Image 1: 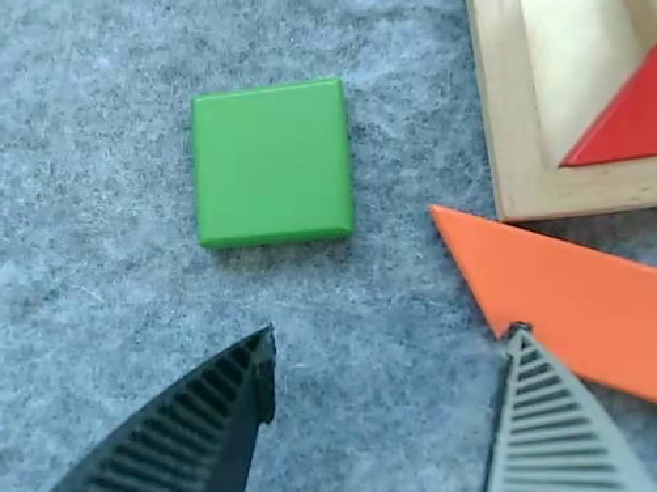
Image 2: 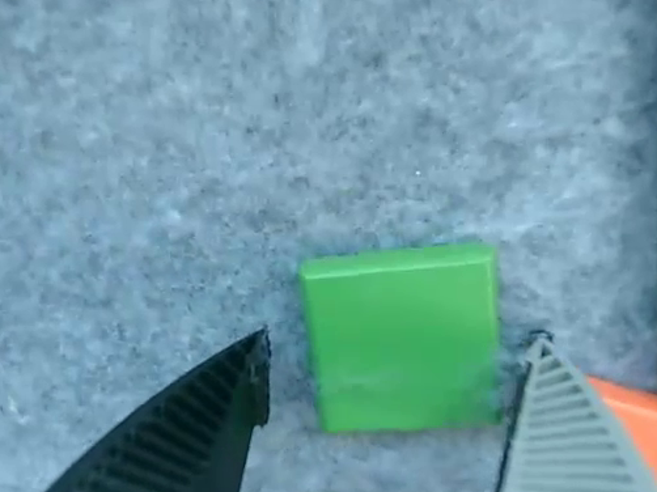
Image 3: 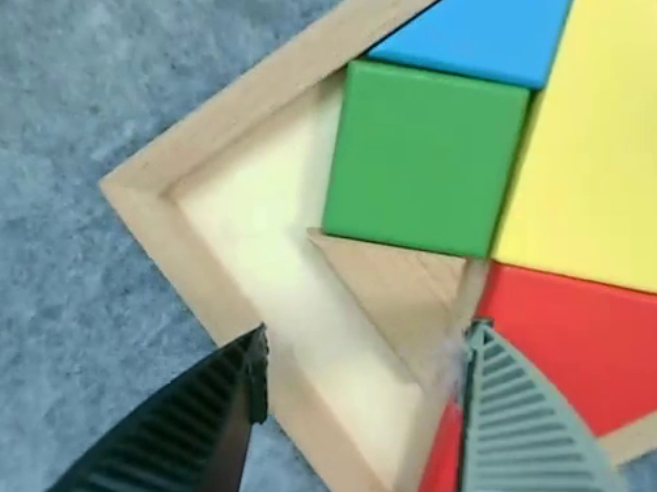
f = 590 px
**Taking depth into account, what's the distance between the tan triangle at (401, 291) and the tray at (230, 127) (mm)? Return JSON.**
{"value_mm": 51}

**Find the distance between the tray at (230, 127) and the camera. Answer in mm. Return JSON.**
{"value_mm": 124}

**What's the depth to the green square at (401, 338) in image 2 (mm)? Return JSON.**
{"value_mm": 110}

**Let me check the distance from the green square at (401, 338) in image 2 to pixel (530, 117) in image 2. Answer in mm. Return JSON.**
{"value_mm": 46}

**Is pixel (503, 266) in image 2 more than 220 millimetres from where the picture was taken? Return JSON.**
{"value": false}

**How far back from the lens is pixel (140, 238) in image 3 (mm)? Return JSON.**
{"value_mm": 130}

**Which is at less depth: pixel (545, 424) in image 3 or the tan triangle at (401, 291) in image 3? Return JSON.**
{"value": "pixel (545, 424) in image 3"}

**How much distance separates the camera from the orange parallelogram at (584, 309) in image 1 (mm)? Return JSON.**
{"value_mm": 120}

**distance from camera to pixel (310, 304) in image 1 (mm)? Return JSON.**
{"value_mm": 134}

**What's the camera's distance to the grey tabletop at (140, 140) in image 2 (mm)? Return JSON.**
{"value_mm": 111}

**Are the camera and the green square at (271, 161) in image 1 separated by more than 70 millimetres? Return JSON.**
{"value": true}

